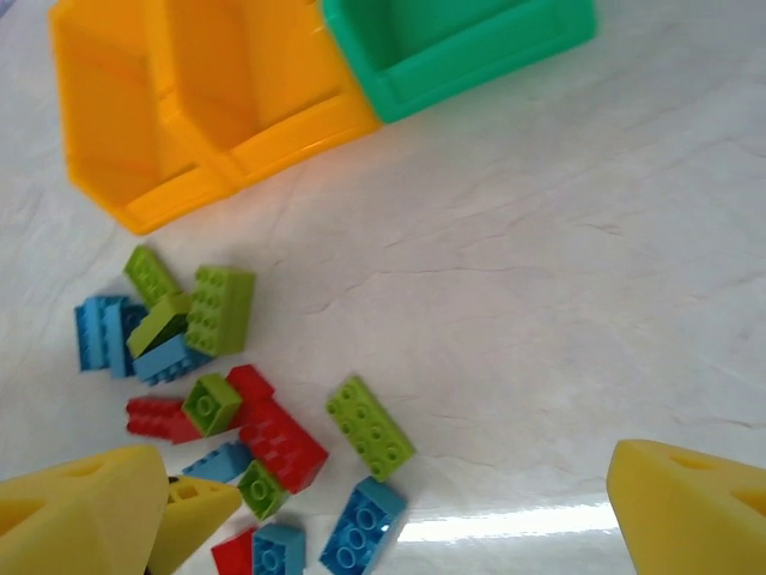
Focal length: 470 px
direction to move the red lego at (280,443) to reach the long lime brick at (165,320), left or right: left
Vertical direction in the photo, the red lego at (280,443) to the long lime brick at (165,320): up.
